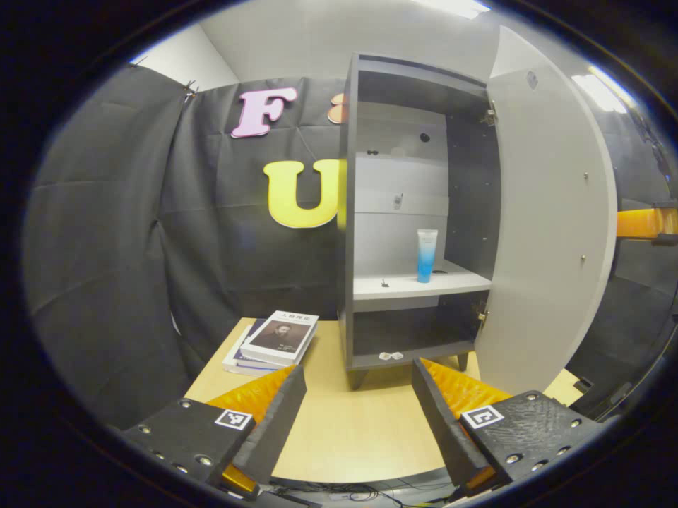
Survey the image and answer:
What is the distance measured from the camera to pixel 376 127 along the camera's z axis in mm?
658

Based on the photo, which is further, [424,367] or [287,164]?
[287,164]

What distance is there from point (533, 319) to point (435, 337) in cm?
31.1

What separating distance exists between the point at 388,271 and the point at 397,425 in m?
0.48

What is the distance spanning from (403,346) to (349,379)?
0.20 metres

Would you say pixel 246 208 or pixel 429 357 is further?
pixel 246 208

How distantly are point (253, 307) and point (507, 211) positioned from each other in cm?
101.0

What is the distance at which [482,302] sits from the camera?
0.50 meters

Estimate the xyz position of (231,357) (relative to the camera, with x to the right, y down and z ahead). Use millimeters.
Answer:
(-352, 371, 593)

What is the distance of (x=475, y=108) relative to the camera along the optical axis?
0.44 meters

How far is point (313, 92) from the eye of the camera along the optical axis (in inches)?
33.40

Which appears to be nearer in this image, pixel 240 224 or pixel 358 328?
pixel 358 328

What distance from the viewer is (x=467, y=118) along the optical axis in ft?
1.66

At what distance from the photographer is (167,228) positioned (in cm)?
78.5

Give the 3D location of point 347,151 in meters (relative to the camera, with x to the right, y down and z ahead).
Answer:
(0.012, -0.217, 0.379)

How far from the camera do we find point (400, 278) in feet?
1.81

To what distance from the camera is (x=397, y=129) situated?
66.1cm

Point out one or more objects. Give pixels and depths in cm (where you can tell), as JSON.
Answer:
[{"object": "wooden table", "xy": [357, 430]}, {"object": "grey cabinet", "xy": [400, 212], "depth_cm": 71.6}]
